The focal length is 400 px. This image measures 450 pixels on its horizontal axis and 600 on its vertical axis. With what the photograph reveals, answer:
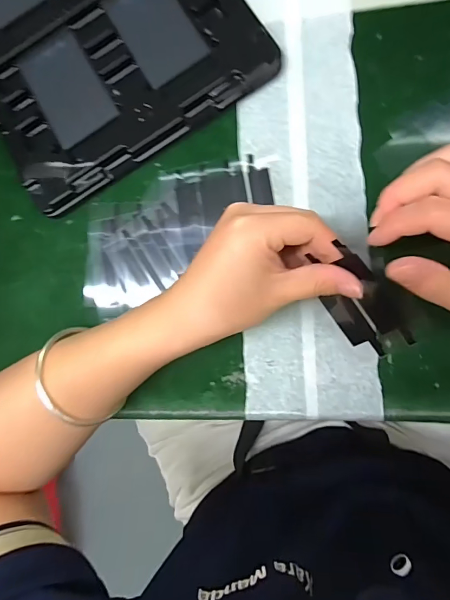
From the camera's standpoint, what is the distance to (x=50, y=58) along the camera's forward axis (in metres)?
0.300

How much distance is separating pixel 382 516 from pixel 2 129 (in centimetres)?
39.9

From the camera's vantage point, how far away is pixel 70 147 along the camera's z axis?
0.297 meters

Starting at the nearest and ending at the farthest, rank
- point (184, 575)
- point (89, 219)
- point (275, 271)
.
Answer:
point (275, 271)
point (184, 575)
point (89, 219)

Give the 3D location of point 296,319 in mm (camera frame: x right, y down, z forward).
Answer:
(51, 12, 289)

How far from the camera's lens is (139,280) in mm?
308

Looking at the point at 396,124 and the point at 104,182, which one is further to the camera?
the point at 104,182

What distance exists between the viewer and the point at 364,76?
0.896 feet

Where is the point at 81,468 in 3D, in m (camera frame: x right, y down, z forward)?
(-0.347, 0.397, 1.044)

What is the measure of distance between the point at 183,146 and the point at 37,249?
143 mm

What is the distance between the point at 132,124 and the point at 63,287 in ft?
0.452

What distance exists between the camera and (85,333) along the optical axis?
27.3 centimetres

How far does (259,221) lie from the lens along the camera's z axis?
0.685 feet

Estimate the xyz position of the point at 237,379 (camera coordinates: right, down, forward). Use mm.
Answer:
(10, 55, 296)

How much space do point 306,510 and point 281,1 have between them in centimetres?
38.0

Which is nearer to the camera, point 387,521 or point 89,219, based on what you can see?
point 387,521

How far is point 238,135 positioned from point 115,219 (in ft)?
0.382

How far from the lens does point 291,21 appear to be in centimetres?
28.0

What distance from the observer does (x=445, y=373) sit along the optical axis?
10.73 inches

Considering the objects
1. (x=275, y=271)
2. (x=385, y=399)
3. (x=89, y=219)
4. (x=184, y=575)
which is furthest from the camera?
(x=89, y=219)

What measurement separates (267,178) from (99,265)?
14.7 cm

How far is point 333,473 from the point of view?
350 millimetres

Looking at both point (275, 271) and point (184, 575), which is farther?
point (184, 575)
